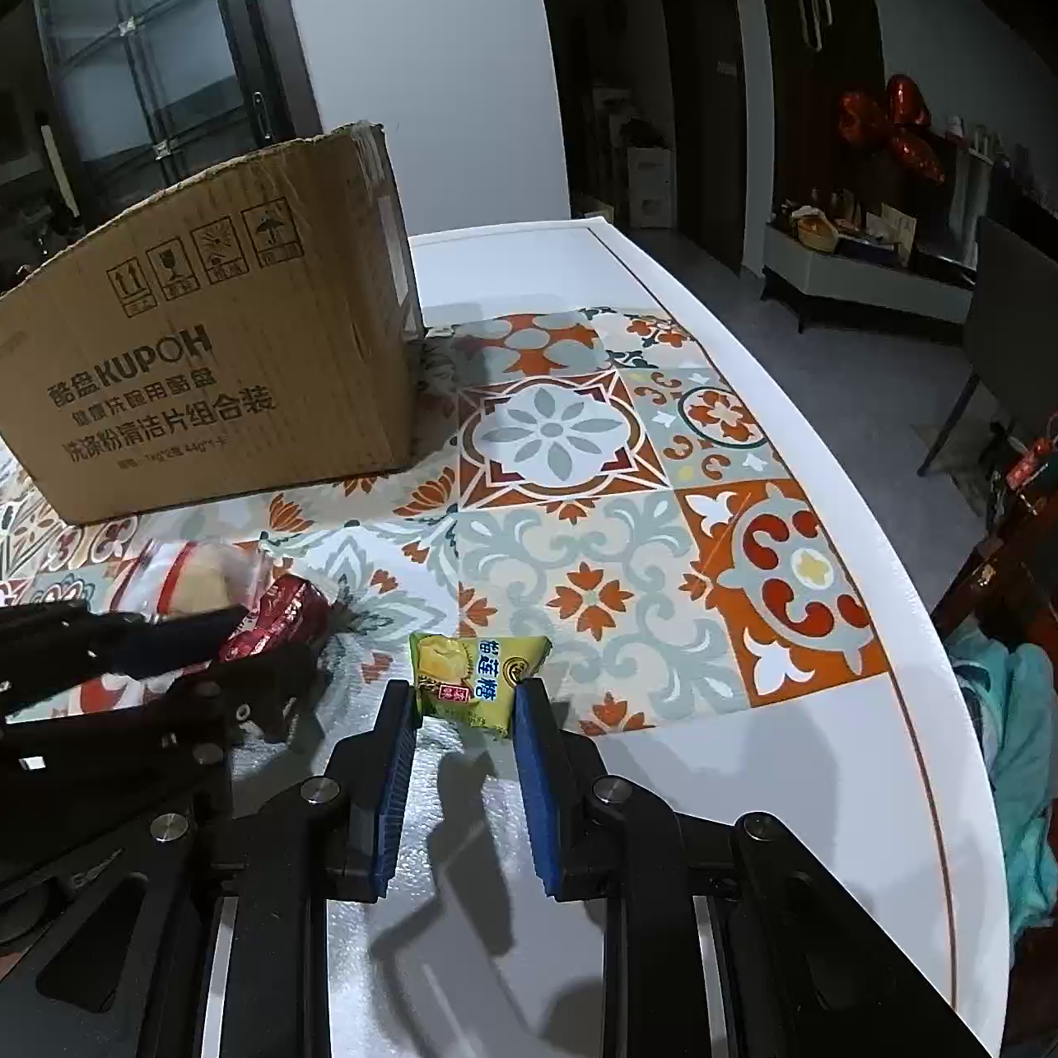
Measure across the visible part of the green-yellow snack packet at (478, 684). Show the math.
True span: about 2.1 cm
Edge pixels: (478, 726), (480, 638)
Apparent span = sqrt((480 - 478)^2 + (726 - 638)^2) = 88 px
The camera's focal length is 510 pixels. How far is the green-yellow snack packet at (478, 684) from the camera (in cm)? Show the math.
Distance from the camera = focal length * true span / apparent span = 510 * 2.1 / 88 = 12.2 cm
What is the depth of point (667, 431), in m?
0.223
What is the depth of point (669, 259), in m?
2.273
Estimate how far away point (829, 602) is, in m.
0.152
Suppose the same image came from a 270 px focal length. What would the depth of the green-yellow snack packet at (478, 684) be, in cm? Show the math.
Distance from the camera = focal length * true span / apparent span = 270 * 2.1 / 88 = 6.4 cm
